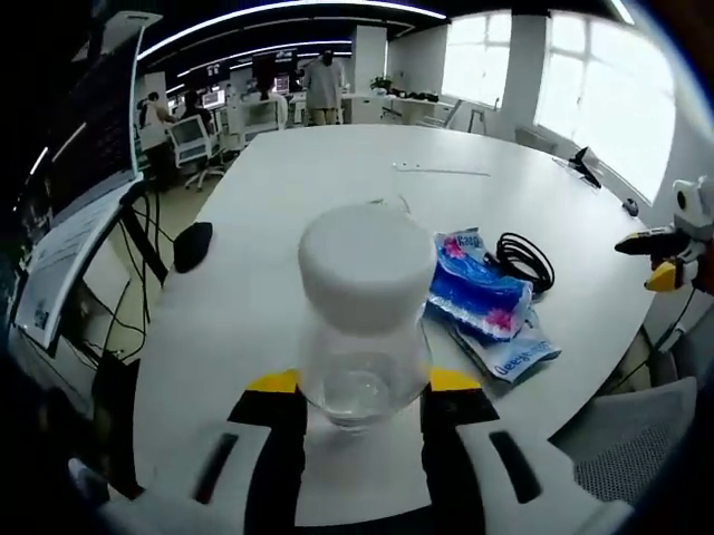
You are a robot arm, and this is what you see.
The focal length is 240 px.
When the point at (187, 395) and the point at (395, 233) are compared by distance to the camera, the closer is the point at (395, 233).
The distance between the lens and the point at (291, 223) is 35.7 centimeters.
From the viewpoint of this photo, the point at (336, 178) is 47.9 centimeters away.
